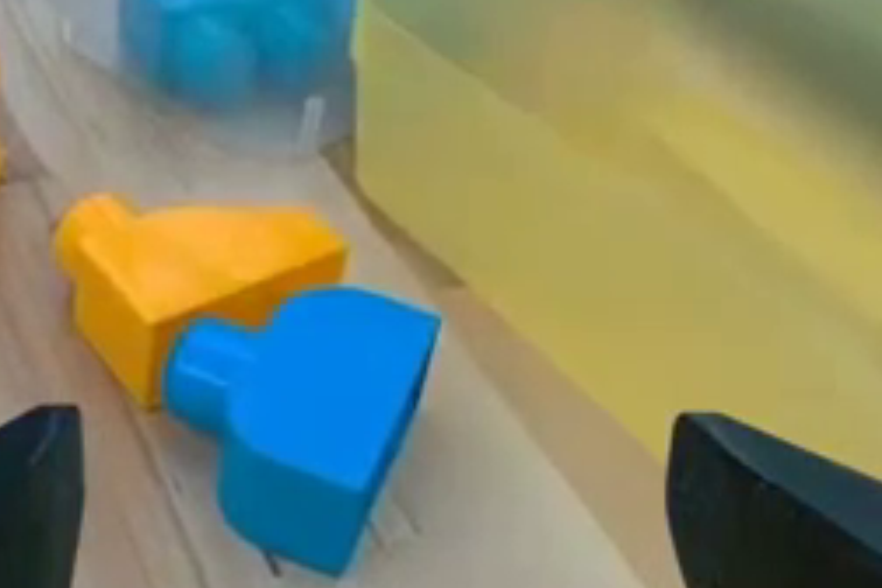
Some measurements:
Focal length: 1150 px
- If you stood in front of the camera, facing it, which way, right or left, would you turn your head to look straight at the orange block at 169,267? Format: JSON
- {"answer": "right"}
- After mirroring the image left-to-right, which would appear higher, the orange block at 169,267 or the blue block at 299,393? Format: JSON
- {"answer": "the orange block"}
